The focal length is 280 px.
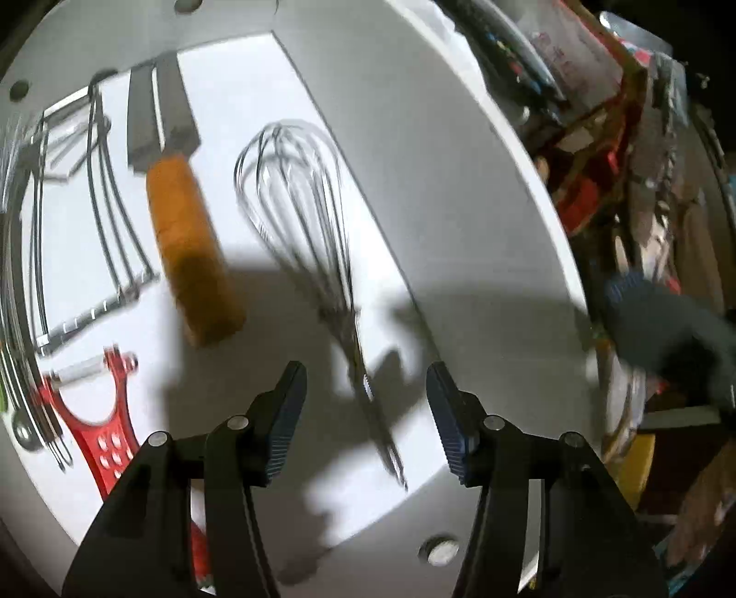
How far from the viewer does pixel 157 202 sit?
0.10 meters

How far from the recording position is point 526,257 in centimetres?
9.4

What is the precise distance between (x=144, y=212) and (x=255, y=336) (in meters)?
0.09

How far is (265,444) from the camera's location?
0.07 metres

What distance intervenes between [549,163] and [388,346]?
208 mm

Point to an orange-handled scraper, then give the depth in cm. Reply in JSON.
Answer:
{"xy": [193, 248], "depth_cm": 10.2}

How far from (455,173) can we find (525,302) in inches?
2.36

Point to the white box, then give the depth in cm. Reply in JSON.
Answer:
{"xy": [437, 152], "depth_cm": 10.7}

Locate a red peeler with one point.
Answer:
(104,414)

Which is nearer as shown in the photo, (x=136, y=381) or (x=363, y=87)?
(x=136, y=381)

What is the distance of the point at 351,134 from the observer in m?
0.15

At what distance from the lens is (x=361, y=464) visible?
0.14m

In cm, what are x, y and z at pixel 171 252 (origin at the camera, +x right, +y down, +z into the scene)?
(-8.2, -1.9, 9.8)

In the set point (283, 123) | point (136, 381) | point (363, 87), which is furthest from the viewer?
point (283, 123)

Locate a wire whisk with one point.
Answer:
[303, 215]

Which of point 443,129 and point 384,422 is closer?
point 443,129

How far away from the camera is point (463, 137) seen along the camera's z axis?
0.09 meters

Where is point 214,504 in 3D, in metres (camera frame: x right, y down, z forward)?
(-0.034, 0.047, 0.044)

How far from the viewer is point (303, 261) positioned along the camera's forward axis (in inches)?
5.62

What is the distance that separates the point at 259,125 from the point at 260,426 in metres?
0.16

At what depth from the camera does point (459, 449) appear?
70mm
